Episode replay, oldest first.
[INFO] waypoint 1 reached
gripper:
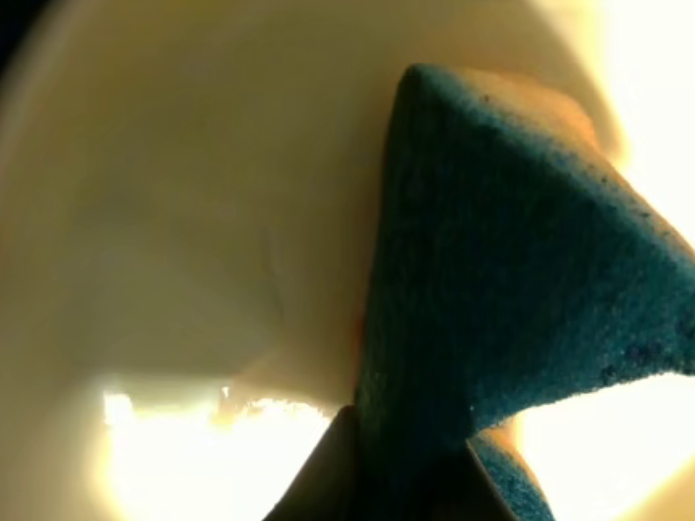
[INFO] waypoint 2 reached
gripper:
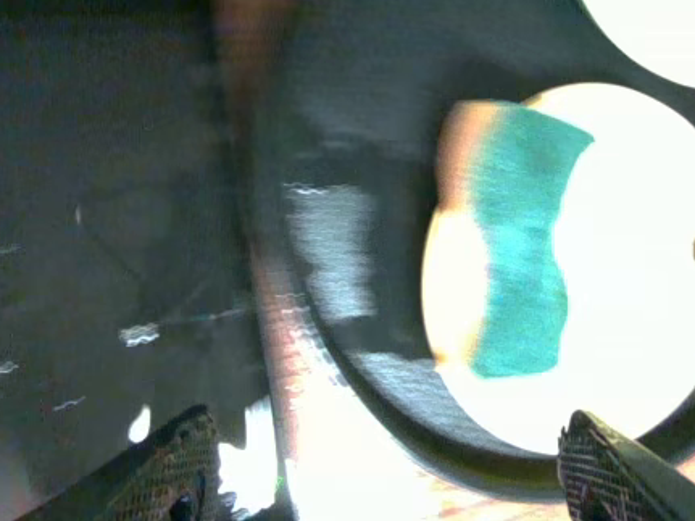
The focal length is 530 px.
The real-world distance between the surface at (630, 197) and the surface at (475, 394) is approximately 13.7 cm.
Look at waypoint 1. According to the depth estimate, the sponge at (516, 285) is 7.3 cm from the camera.
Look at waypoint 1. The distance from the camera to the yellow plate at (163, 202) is 8.6 cm.
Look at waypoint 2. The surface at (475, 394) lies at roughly 26.8 cm from the camera.
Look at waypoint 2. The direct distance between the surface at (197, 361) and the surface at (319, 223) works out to 7.9 cm.
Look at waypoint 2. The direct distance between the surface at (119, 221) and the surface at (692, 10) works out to 30.0 cm.
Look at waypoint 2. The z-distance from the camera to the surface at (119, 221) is 21.4 cm.
